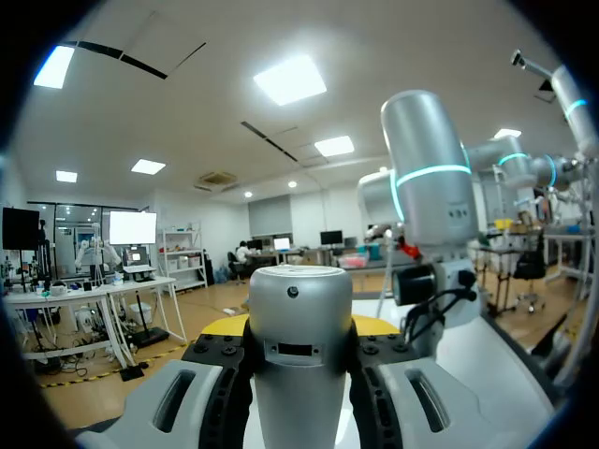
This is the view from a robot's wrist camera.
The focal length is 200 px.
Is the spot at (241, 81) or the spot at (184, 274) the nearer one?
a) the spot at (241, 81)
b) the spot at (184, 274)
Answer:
a) the spot at (241, 81)
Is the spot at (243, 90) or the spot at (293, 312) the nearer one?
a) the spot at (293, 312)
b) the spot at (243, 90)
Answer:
a) the spot at (293, 312)
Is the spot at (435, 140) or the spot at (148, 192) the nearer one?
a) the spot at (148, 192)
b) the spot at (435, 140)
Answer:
b) the spot at (435, 140)
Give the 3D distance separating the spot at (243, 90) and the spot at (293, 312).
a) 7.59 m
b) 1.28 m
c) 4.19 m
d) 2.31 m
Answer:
d) 2.31 m
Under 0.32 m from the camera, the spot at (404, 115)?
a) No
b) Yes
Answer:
b) Yes
